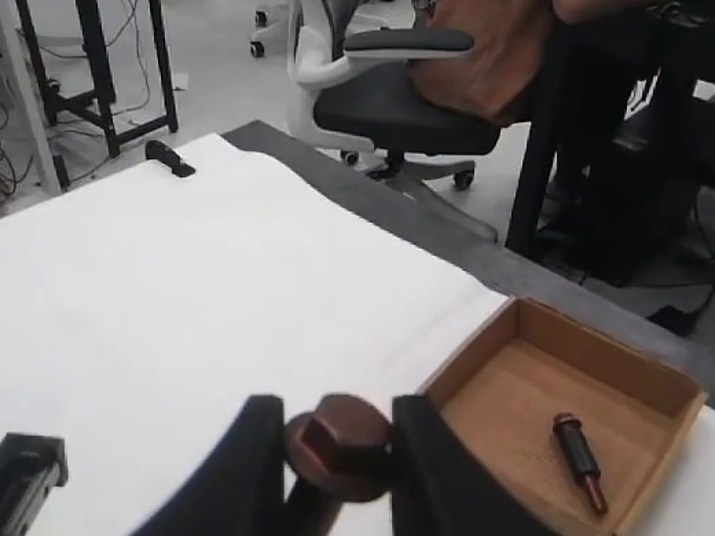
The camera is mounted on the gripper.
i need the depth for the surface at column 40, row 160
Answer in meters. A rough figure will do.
roughly 2.0 meters
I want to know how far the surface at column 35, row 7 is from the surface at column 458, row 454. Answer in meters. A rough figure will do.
roughly 3.6 meters
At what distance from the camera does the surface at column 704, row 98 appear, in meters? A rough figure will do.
roughly 1.9 meters
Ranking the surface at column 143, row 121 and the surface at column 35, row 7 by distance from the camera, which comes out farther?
the surface at column 35, row 7
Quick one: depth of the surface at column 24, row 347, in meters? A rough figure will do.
roughly 0.6 meters
